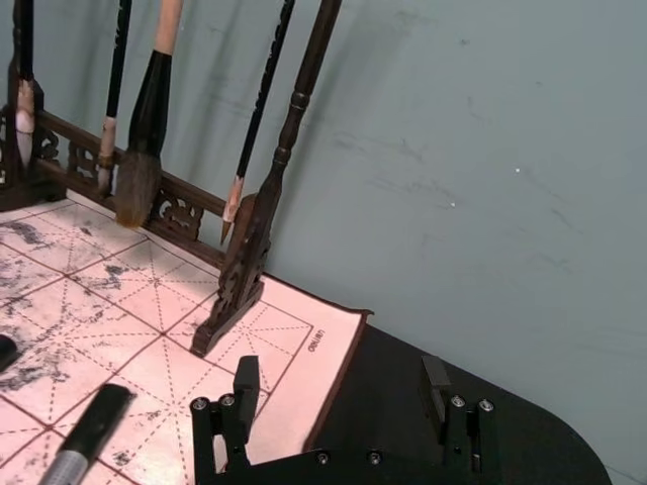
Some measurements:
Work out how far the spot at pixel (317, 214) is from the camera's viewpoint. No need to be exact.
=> About 16 inches.
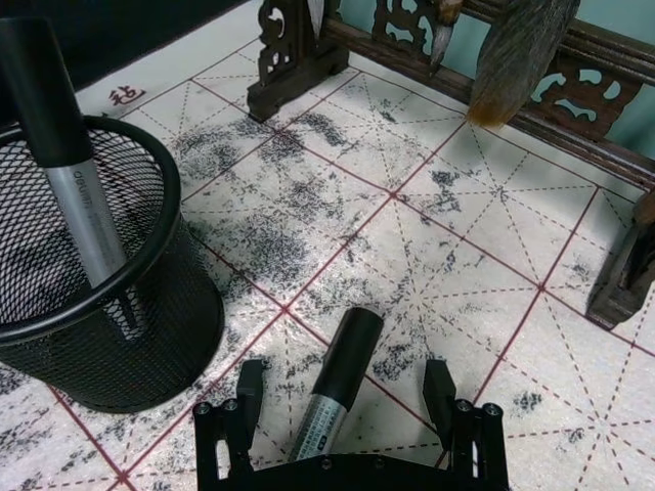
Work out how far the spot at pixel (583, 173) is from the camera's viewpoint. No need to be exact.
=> About 10 inches.
